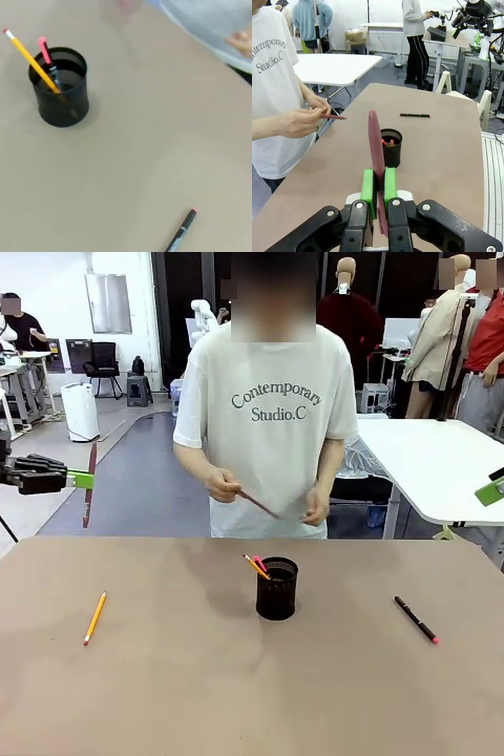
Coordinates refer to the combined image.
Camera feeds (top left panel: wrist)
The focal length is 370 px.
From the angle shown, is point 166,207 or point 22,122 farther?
point 22,122

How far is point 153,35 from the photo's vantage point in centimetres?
67.5

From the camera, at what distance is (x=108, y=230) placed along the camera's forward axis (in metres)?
0.501

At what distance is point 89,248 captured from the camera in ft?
1.595

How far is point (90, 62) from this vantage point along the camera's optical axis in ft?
2.087

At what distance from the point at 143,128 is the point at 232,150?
147 millimetres

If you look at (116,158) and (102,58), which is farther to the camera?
(102,58)

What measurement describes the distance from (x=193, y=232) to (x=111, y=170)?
15.1 cm

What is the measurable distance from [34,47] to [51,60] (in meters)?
0.133

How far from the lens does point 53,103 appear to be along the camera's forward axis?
513mm

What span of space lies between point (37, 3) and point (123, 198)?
43.0cm

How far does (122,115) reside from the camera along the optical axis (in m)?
0.590

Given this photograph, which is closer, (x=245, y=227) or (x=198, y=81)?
(x=245, y=227)

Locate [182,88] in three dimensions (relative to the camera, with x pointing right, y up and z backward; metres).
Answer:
(0.098, 0.065, -0.623)

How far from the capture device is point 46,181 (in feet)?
1.733

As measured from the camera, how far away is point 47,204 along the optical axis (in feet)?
1.679

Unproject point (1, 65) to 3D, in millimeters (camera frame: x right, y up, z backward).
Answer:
(-217, 113, -624)
